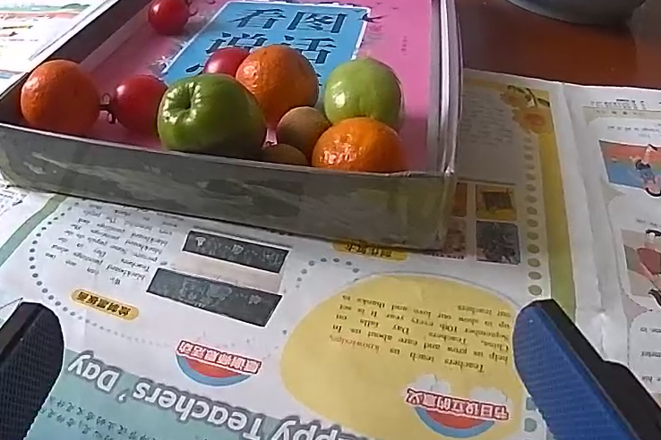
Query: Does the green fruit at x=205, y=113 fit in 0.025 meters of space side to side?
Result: no
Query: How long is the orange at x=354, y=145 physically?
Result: Probably 0.034 meters.
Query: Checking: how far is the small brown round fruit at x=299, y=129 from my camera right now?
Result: 0.242 meters, roughly.
